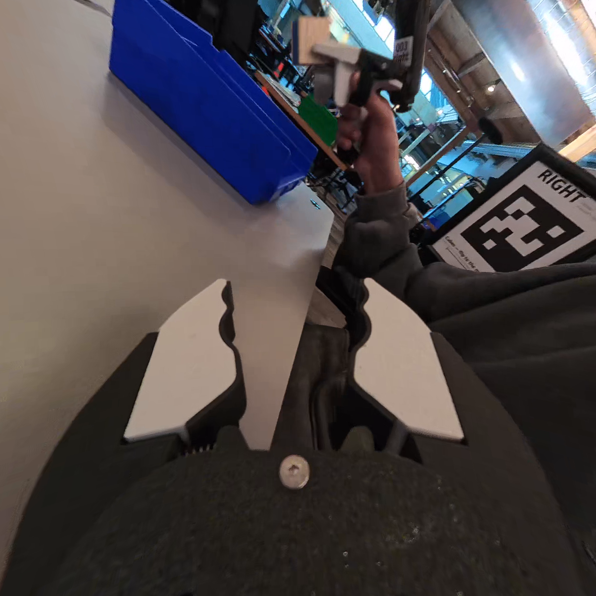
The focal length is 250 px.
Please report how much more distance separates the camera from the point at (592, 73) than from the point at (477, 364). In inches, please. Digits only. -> 86.8
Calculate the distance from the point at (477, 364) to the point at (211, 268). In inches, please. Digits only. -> 12.4
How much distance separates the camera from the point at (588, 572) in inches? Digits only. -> 6.4
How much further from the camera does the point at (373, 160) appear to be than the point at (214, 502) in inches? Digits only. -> 13.7
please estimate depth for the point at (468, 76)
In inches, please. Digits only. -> 185.5
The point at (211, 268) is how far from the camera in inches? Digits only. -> 10.1
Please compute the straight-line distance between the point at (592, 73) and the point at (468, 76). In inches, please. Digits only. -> 116.7
